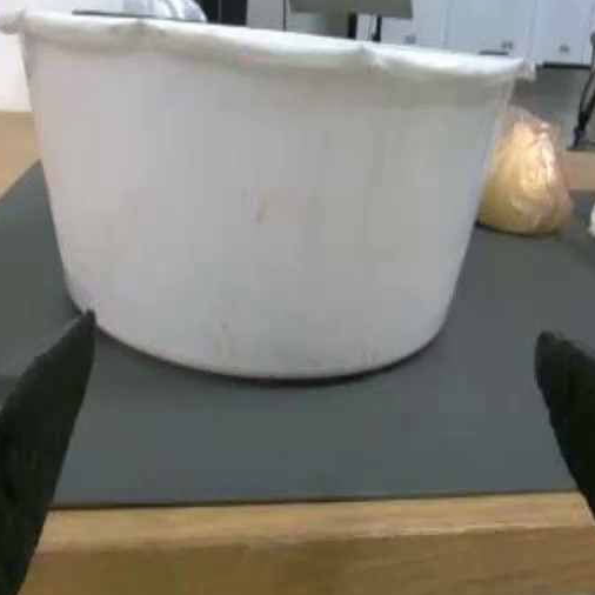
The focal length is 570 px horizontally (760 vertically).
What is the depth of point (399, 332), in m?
0.234
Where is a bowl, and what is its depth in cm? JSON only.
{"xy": [259, 182], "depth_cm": 19.0}
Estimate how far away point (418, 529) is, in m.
0.169
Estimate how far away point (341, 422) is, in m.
0.211
